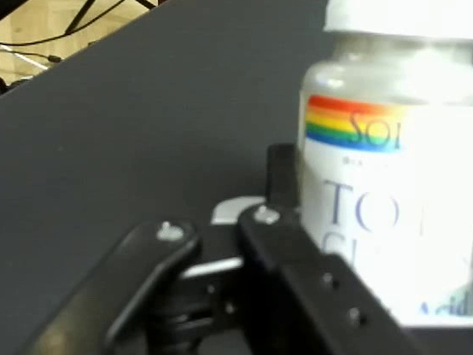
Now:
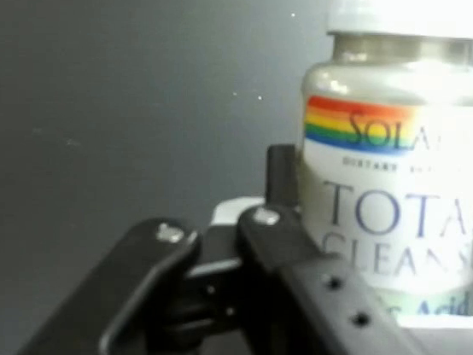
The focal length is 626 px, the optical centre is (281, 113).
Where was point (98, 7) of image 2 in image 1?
hidden
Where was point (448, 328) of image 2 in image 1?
on the gripper
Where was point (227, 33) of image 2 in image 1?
out of view
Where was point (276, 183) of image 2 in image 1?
on the gripper
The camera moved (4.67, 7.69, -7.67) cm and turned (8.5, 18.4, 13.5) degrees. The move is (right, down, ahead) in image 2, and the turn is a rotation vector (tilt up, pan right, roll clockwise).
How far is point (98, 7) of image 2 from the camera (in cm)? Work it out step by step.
Same point in image 1: hidden, so can't triangulate
Depth ≈ 40.0 cm
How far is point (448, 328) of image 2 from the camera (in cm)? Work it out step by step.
Same point in image 1: it moves with the camera, so can't triangulate
Depth ≈ 9.6 cm
